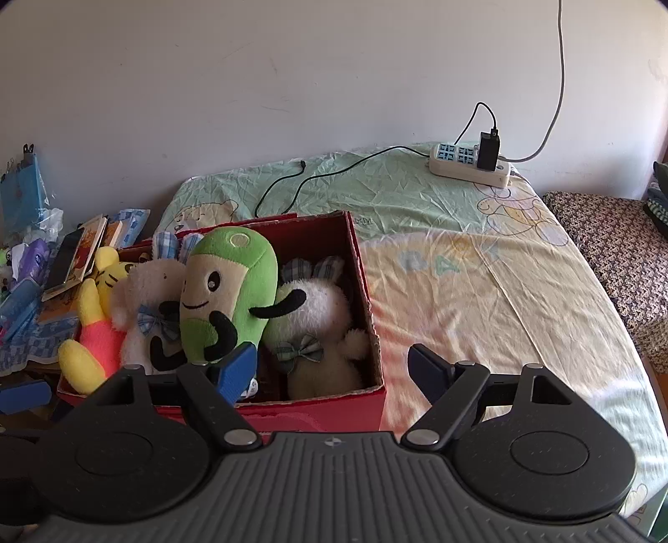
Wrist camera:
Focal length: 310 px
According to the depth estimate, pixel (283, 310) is 20.5 centimeters from the camera.
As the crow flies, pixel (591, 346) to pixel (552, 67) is 66.1 centimeters.
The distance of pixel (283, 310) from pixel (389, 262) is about 25.2 centimeters.
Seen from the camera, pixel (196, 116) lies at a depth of 56.4 centimeters.
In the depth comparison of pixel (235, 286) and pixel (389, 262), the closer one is pixel (235, 286).
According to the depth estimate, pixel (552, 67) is 49.5 centimeters from the camera.
